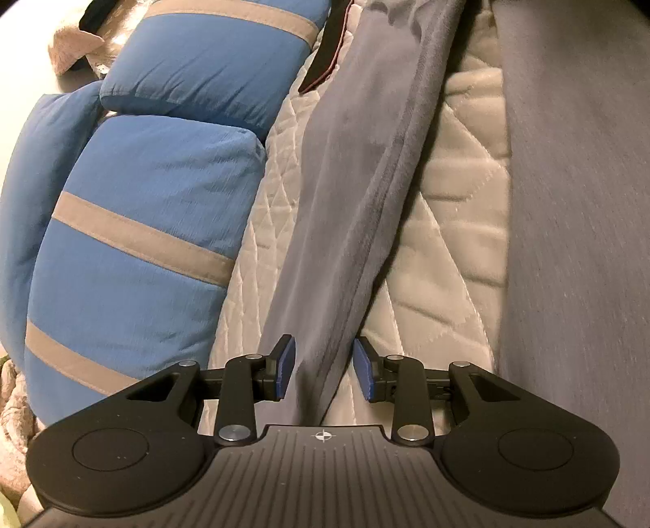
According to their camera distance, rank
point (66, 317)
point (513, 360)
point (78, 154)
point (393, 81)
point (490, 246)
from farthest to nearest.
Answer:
point (78, 154) → point (66, 317) → point (393, 81) → point (490, 246) → point (513, 360)

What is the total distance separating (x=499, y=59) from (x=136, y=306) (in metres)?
0.441

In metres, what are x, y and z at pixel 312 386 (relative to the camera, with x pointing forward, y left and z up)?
(0.172, 0.006, -0.067)

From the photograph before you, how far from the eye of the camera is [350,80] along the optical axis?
0.689 ft

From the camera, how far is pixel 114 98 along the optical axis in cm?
34.1

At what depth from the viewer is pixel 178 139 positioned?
0.355 metres

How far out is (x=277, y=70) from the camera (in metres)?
0.371

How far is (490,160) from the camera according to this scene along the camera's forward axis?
0.374 feet

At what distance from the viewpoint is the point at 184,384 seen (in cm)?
8.1

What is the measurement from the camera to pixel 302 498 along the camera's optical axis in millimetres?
40

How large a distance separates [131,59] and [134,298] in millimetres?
381

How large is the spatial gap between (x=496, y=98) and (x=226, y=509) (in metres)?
0.173

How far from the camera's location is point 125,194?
0.336 m

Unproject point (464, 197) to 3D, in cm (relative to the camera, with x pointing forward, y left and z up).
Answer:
(12.5, -6.6, 3.5)

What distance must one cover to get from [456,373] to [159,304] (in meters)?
0.367

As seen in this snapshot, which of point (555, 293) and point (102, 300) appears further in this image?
point (102, 300)

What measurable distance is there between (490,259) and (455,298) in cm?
2.3

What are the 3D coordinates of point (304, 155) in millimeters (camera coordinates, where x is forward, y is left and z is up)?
(247, 15, 102)

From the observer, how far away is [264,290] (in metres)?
0.309

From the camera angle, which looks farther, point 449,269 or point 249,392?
point 449,269

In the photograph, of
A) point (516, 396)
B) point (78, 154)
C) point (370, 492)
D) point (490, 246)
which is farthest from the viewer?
point (78, 154)

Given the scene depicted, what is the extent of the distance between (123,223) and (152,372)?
0.667ft

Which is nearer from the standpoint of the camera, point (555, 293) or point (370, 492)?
point (370, 492)
